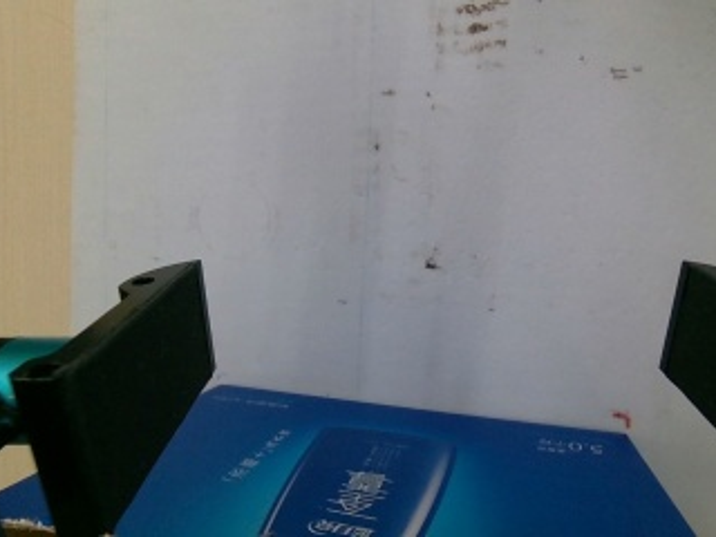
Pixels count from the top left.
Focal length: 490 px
For this image, is the spot at pixel (x=410, y=209) less than 20cm away from the camera? Return a boolean.
Answer: false
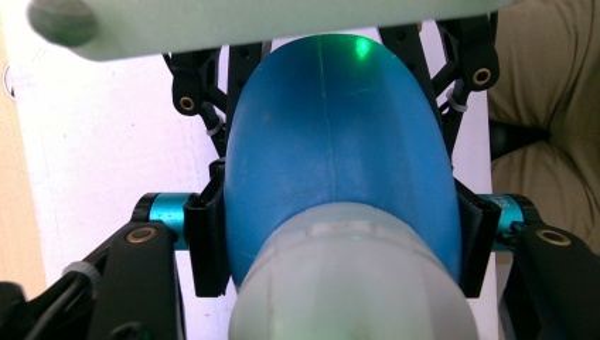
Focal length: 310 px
For this image, is the white cap at (x=354, y=282) less than 3cm away from the camera? Return a boolean.
Answer: false
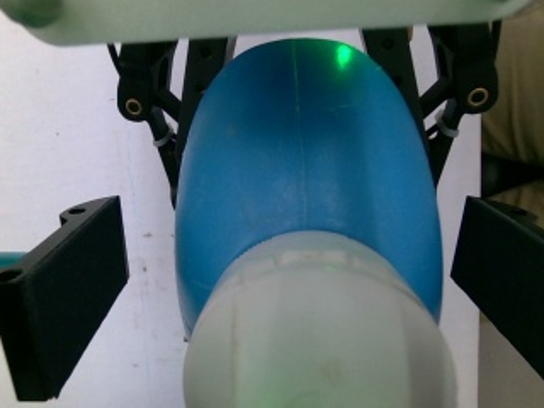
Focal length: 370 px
For this image, is the spot at pixel (x=235, y=150) less than 20cm away from the camera? Return a boolean.
Answer: true
